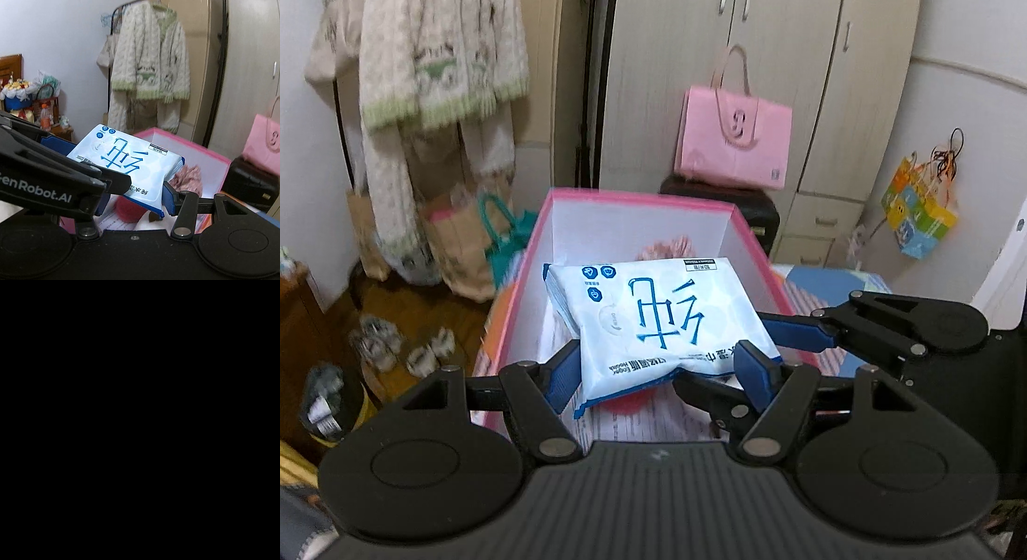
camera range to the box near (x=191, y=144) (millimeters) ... 346
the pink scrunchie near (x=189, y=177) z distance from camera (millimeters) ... 292
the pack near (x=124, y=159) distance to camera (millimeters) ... 163
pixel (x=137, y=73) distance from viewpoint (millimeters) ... 848
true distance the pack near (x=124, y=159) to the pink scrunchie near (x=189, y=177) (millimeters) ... 177
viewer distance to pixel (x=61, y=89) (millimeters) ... 1170
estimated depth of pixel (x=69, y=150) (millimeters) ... 162
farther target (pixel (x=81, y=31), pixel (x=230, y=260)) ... pixel (x=81, y=31)
